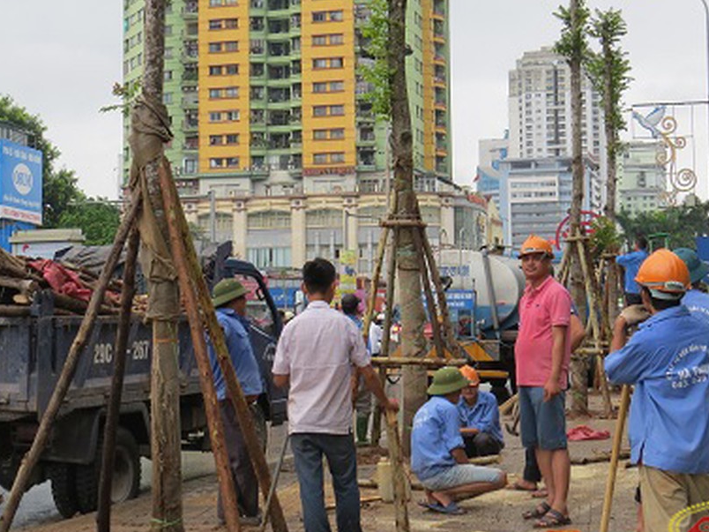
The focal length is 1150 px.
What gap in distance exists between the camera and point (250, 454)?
25.3ft

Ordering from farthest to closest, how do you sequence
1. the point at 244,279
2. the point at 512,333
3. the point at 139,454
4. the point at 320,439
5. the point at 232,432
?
the point at 512,333, the point at 244,279, the point at 139,454, the point at 232,432, the point at 320,439

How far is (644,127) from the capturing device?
224 ft

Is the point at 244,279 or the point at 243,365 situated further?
the point at 244,279

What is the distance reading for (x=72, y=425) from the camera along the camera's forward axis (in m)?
9.64

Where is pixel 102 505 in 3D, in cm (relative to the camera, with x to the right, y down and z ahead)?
(-174, 166, 797)

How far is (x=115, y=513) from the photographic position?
9494 millimetres

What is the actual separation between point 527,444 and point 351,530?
191 centimetres

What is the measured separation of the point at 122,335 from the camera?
25.3ft

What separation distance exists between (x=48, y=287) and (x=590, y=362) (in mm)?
12819

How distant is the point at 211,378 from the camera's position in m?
7.08

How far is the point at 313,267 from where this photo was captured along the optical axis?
23.5ft

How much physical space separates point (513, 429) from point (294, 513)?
2.46 meters

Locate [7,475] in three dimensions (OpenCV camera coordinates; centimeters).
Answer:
(-295, 177, 979)

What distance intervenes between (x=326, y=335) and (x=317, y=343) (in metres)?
0.07

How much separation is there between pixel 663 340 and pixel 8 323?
18.5 feet

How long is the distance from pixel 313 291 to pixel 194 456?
26.1 ft

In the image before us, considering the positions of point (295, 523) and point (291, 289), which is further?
point (291, 289)

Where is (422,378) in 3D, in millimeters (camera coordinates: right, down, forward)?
(682, 1126, 11508)

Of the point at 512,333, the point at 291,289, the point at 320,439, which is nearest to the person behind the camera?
the point at 320,439

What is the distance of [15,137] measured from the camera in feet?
187

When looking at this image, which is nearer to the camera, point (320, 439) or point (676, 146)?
point (320, 439)

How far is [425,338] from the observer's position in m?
12.1
